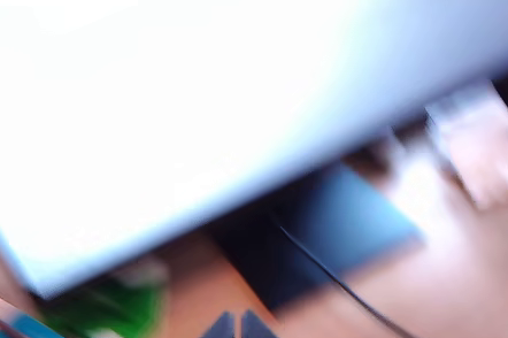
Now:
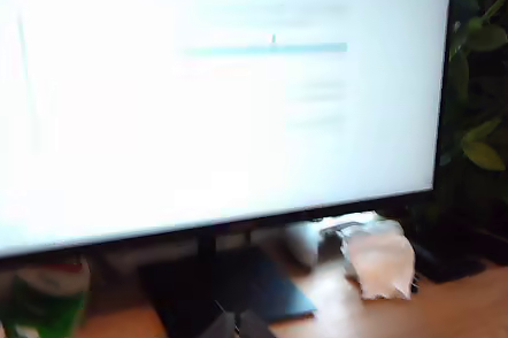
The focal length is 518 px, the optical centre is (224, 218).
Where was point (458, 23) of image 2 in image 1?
out of view
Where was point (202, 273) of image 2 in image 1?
[276, 210]
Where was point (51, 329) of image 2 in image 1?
[137, 329]
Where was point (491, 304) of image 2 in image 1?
out of view
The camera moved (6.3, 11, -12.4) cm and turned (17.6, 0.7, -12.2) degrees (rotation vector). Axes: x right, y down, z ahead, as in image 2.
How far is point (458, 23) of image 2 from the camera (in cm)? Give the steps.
Match in image 1: out of view, so can't triangulate
Depth by eye ~ 70.4 cm
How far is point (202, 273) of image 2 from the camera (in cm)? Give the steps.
Match in image 1: (276, 210)
Lens distortion: small
Corrected for the turn = (276, 210) rotated by (-17.6, -0.7, 12.2) degrees = (255, 384)
Disparity in y = 384 - 273 = 111 px
Pixels from centre = 384 - 218 = 166 px
Depth = (focal length * move down - pixels from centre * move ahead) / disparity = (518 * 11 - 166 * (-12.4)) / 111 = (5698 - (-2058.4)) / 111 = 7756.4 / 111 = 69.9 cm
